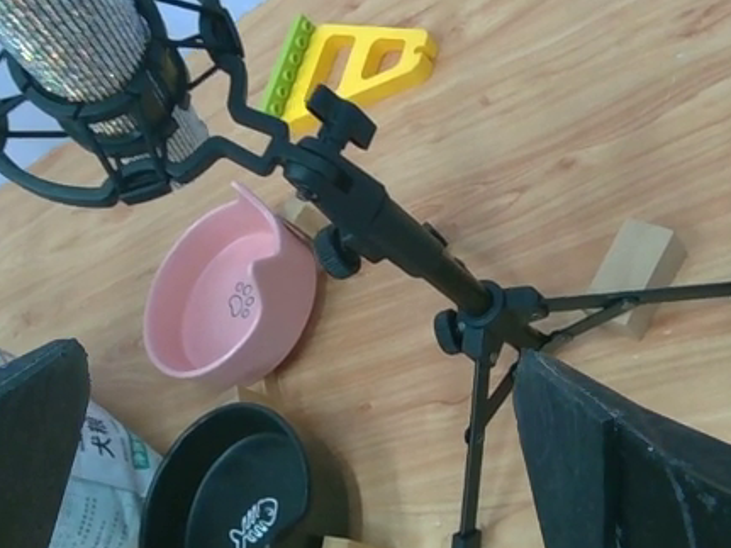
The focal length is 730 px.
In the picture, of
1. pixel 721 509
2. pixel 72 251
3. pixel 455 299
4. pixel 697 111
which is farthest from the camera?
pixel 72 251

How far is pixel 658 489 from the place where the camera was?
8.6 centimetres

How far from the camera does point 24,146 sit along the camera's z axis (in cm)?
86.5

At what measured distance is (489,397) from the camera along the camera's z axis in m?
0.357

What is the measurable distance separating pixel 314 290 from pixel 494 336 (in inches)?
6.69

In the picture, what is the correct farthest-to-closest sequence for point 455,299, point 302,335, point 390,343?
point 302,335, point 390,343, point 455,299

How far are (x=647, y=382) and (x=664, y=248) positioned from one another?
0.063 meters

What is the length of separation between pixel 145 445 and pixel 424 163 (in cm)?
27.0

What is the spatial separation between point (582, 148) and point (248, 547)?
29.5 centimetres

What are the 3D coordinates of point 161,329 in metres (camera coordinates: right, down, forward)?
(-0.145, 0.040, 0.508)

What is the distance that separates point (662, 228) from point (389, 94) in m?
0.250

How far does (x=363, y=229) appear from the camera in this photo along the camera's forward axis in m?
0.267

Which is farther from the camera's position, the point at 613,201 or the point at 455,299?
the point at 613,201

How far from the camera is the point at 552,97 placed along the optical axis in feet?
1.471

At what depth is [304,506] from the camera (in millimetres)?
358

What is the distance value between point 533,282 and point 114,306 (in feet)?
1.288

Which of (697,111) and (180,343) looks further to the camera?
(180,343)

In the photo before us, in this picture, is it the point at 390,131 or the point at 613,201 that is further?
the point at 390,131

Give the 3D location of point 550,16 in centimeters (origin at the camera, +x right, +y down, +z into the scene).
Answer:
(11.9, -16.8, 47.8)

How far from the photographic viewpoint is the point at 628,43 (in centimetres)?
43.2

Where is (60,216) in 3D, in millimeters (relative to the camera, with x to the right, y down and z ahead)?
(-333, -63, 773)

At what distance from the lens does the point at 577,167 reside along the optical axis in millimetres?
417

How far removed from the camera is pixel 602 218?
1.297 ft
